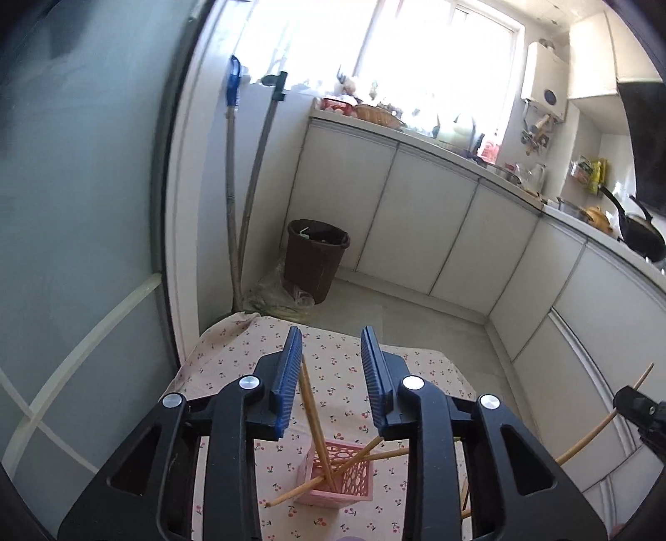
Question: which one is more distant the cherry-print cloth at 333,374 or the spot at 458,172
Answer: spot at 458,172

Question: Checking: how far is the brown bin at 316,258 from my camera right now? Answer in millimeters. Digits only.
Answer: 954

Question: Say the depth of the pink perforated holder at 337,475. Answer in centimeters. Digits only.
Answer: 23.6

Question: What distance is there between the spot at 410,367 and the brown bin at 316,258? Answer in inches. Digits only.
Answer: 21.8

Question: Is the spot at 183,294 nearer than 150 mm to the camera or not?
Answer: No.

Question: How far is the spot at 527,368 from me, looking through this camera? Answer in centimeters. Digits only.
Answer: 79.0

